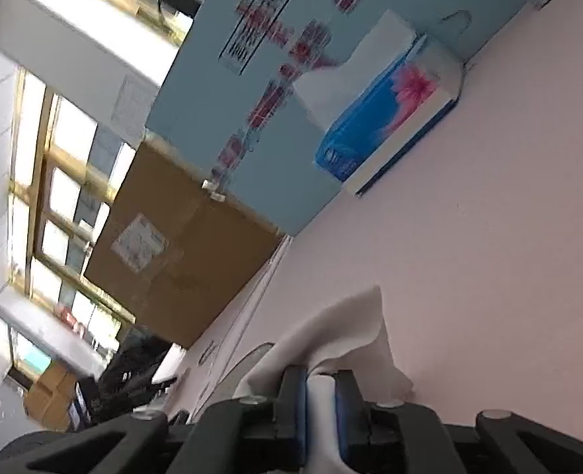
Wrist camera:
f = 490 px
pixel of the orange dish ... No orange dish in view.
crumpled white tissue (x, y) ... (343, 344)
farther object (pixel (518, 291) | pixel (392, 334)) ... Pixel (392, 334).
